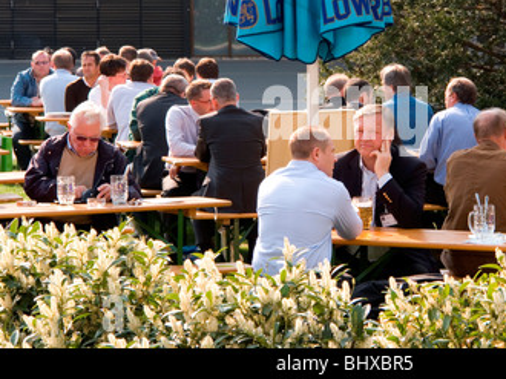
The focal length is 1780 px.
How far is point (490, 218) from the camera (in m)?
9.499
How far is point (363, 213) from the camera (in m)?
10.308
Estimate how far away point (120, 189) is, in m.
11.512
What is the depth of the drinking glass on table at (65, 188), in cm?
1146.3
